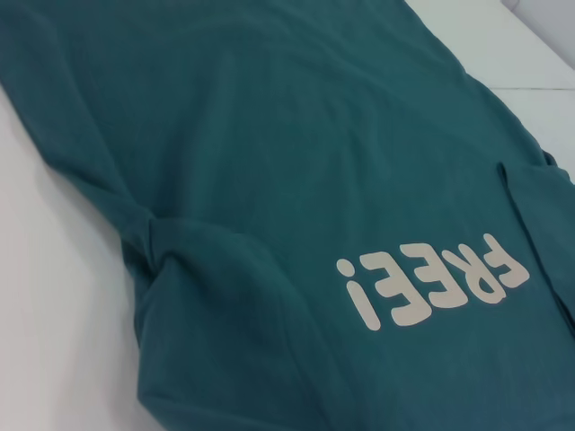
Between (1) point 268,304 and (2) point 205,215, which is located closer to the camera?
(1) point 268,304

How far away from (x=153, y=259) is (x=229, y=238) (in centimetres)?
4.7

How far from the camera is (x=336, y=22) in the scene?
0.584 metres

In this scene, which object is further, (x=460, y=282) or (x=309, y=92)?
(x=309, y=92)

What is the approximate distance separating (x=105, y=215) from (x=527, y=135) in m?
0.452

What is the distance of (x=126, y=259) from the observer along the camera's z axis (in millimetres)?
289

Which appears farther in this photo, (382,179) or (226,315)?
(382,179)

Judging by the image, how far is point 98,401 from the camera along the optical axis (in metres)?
0.240

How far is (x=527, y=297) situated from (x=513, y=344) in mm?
54

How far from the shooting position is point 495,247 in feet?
1.406

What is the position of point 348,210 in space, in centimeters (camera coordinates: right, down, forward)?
(4.7, -0.6, 38.7)

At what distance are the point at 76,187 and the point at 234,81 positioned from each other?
0.177 m

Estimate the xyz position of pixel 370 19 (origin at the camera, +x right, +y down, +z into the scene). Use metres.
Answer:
(0.101, -0.227, 0.626)

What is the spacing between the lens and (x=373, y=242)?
1.227 feet

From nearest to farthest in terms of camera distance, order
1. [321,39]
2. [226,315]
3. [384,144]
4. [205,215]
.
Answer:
1. [226,315]
2. [205,215]
3. [384,144]
4. [321,39]

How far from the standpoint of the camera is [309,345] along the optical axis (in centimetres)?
29.1

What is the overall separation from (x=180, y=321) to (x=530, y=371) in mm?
230

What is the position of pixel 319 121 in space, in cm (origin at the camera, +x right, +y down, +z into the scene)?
(3.1, -8.0, 44.7)

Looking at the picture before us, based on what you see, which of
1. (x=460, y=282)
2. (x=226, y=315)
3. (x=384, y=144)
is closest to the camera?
(x=226, y=315)

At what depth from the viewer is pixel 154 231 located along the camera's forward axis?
0.290 m

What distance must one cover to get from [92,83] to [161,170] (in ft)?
0.270

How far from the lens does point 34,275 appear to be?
266 millimetres

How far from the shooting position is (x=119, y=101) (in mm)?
366
